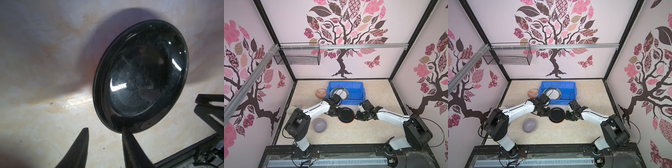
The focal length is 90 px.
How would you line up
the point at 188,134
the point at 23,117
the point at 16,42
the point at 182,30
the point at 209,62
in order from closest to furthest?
the point at 16,42, the point at 23,117, the point at 182,30, the point at 209,62, the point at 188,134

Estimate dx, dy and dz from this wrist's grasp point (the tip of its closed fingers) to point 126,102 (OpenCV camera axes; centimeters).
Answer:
(2.9, -2.3, 4.5)

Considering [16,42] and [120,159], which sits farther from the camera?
[120,159]

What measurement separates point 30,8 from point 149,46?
13.6 cm

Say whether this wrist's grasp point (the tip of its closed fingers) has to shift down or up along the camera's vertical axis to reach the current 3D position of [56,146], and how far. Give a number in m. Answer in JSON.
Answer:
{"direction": "down", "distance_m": 0.043}

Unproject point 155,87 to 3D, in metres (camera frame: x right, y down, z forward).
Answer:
(0.067, 0.005, 0.153)

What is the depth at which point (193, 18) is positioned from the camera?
152 mm

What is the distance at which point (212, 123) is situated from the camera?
0.471 feet

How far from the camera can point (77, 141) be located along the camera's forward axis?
2.85 inches

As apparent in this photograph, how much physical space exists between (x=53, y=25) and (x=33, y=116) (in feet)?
0.354

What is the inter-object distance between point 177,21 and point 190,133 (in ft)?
0.890

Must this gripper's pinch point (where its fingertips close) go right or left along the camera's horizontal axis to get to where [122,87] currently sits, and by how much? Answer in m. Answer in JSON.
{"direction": "right", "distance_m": 0.023}

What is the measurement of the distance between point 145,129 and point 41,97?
0.507 ft

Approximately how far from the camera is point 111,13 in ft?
0.354

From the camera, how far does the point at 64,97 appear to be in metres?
0.121

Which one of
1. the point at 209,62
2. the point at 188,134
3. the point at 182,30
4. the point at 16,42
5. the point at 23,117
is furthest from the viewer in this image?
the point at 188,134

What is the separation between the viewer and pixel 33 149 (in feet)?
0.425

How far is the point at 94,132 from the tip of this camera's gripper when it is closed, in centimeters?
7.4

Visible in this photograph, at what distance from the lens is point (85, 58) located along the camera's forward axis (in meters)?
0.114

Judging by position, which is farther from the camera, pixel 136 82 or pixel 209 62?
pixel 209 62

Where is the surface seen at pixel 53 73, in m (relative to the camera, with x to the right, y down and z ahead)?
(-0.070, -0.012, 0.107)

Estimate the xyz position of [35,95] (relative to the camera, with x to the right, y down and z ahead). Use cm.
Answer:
(-9.4, 1.4, 10.8)

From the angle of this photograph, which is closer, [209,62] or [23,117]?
[23,117]

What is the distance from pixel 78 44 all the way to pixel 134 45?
0.220 feet

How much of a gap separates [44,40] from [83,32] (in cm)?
4.3

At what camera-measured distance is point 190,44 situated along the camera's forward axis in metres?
0.167

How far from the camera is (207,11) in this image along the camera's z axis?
0.518ft
